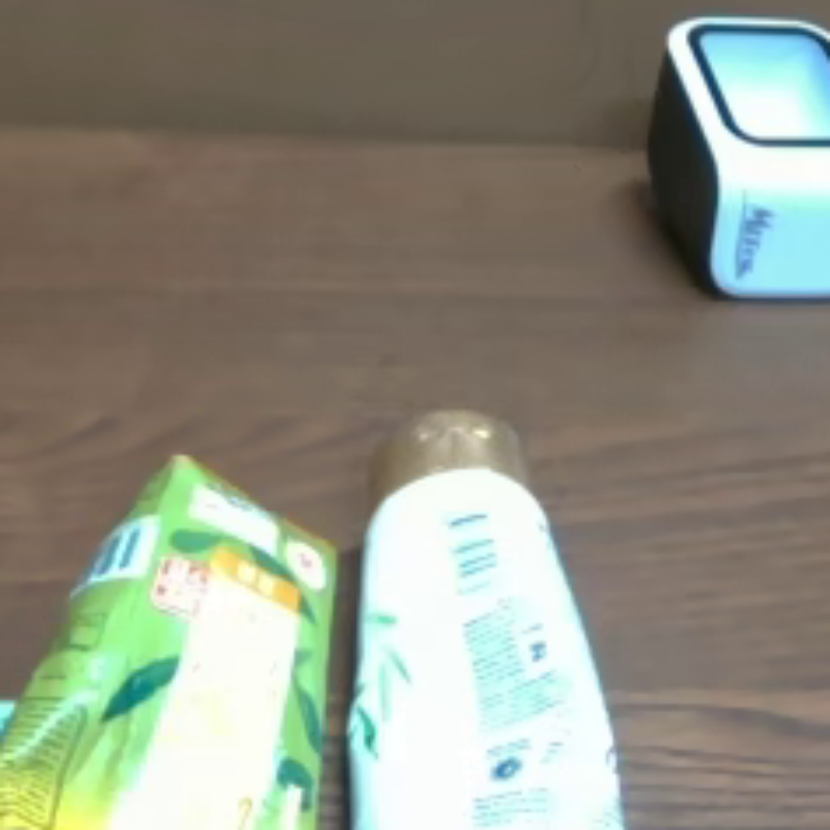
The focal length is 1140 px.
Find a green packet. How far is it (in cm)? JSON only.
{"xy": [145, 824], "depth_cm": 22.2}
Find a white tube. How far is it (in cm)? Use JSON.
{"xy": [485, 793], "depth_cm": 23.7}
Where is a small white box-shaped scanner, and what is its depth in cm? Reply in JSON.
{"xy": [775, 155], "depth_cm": 47.9}
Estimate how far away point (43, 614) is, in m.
0.32
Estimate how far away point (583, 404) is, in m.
0.42
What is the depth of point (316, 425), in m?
0.40
